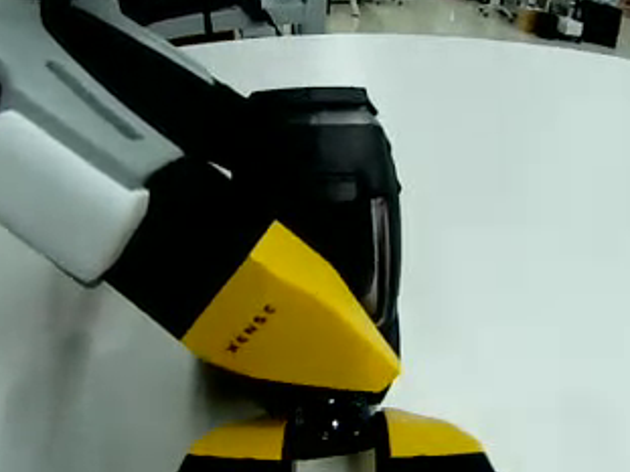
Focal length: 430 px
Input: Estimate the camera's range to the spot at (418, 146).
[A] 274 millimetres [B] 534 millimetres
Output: [A]
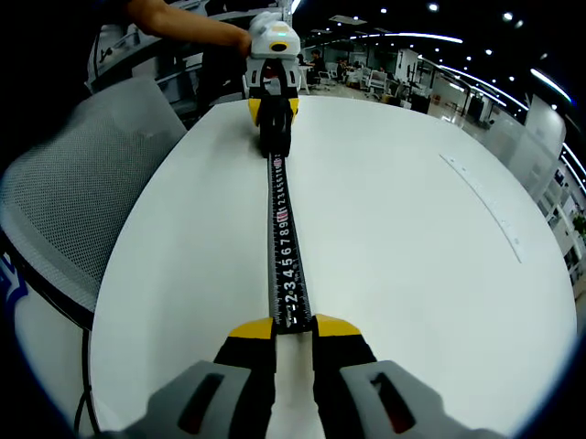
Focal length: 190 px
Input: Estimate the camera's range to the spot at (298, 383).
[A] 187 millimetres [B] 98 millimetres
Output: [B]
